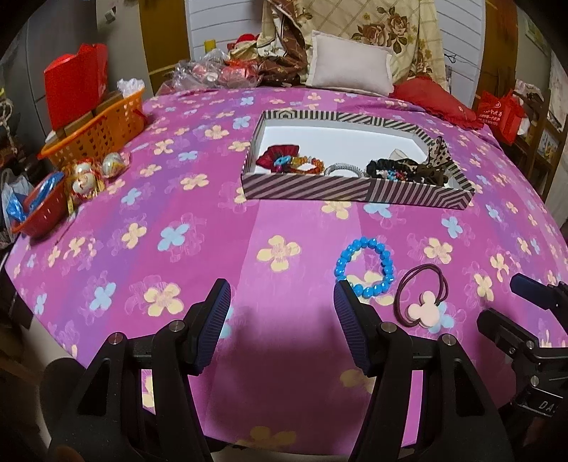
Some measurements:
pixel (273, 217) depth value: 24.0 cm
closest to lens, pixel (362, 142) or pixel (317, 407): Pixel (317, 407)
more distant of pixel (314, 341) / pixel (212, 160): Pixel (212, 160)
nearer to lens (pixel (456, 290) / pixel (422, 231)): Pixel (456, 290)
